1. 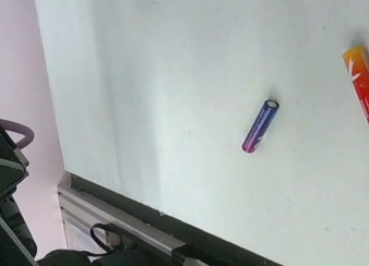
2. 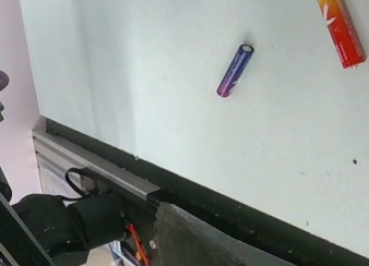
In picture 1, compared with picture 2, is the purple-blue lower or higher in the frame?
lower
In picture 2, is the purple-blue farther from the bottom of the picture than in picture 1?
yes
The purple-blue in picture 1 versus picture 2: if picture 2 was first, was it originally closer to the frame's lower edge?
no
